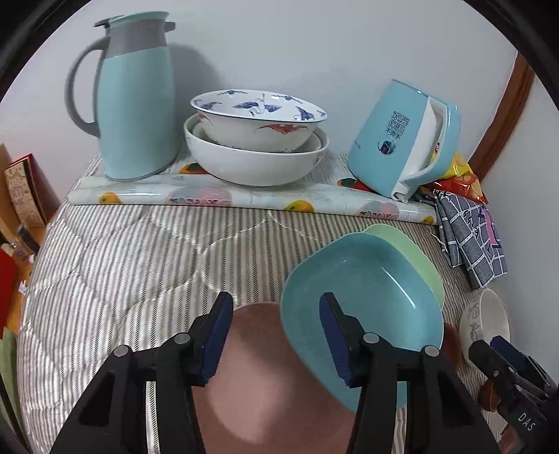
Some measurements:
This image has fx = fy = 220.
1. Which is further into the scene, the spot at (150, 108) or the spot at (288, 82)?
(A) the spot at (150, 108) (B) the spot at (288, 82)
B
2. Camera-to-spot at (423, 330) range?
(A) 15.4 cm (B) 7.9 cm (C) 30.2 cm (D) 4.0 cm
A
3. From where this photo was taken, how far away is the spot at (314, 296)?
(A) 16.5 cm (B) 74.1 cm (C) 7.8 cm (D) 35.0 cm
A
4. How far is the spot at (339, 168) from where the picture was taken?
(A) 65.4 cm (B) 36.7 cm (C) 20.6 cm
B
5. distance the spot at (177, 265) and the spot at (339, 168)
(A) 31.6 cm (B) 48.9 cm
A
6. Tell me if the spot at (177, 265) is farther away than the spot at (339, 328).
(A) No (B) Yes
B
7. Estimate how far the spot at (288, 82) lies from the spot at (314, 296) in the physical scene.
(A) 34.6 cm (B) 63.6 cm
A
